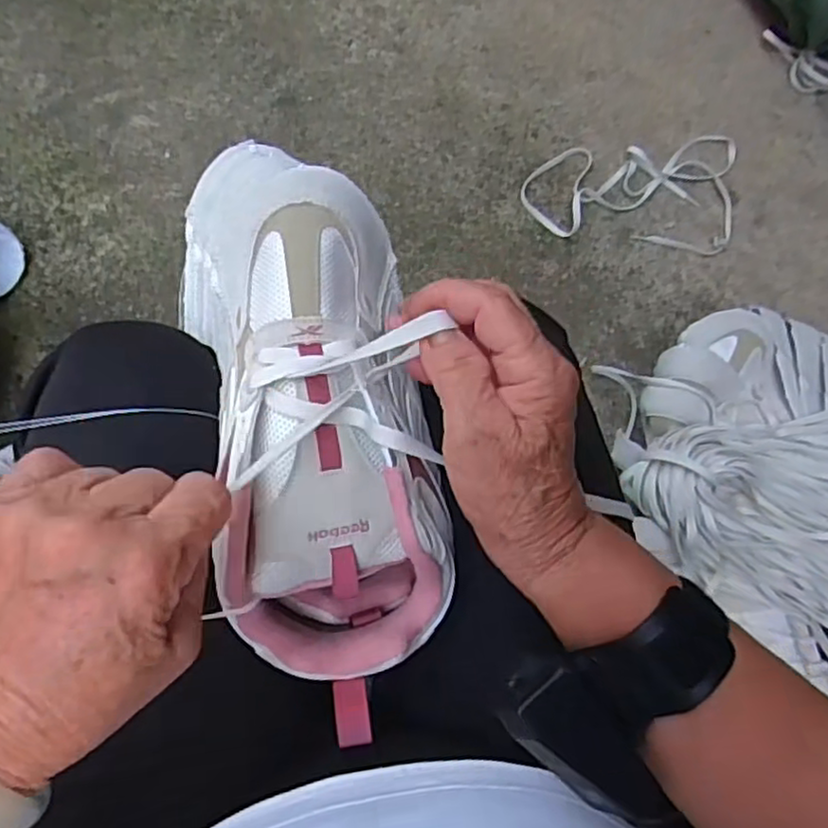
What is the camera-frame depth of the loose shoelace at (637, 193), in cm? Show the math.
Edge pixels: (519, 189), (732, 201)
Real size parallel to the image plane ≈ 27.1 cm
Size in pixels = √((732 - 519)² + (201 - 189)²) = 213 px
Focal length ≈ 680 px
Distance from the camera = focal length × real size / size in pixels = 680 × 27.1 / 213 = 86.5 cm
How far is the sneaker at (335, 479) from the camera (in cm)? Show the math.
Edge pixels: (327, 168), (339, 746)
Real size parallel to the image plane ≈ 28.1 cm
Size in pixels = √((339 - 327)² + (746 - 168)²) = 578 px
Distance from the camera = focal length × real size / size in pixels = 680 × 28.1 / 578 = 33.1 cm
